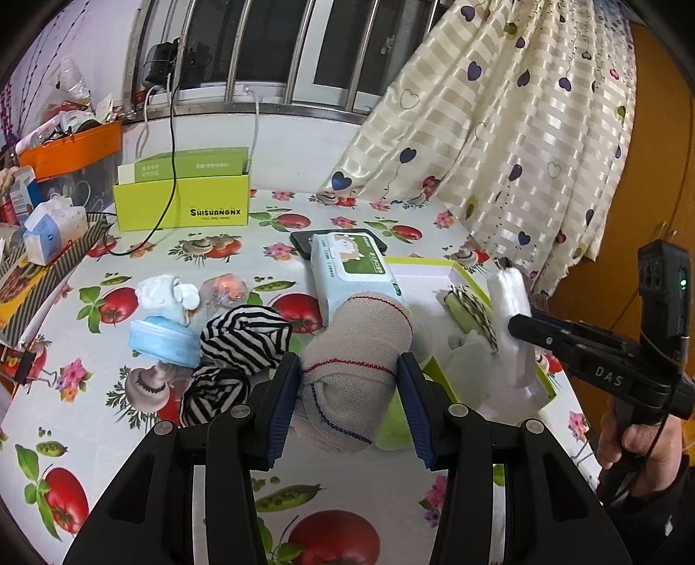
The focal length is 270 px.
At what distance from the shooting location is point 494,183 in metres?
0.580

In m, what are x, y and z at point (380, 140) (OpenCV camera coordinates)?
(0.079, -0.345, 0.538)

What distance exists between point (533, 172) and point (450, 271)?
21.36 inches

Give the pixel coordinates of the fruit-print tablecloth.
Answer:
(100, 452)

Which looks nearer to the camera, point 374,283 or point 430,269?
point 374,283

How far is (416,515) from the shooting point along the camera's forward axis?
0.511 feet

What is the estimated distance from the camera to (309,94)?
1.708 feet

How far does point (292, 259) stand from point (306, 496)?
0.316 m

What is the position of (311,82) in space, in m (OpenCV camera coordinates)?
(-0.084, -0.512, 0.504)

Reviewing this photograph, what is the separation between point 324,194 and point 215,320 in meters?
0.472

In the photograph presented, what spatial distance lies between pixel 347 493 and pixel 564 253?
999 millimetres

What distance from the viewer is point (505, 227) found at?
756 millimetres

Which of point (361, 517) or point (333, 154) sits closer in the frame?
point (361, 517)

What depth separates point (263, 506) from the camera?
145mm

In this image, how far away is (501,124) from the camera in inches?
20.30

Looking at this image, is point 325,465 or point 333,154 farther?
point 333,154

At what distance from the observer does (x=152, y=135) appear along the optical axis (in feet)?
1.407

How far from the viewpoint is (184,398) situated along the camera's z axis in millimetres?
172
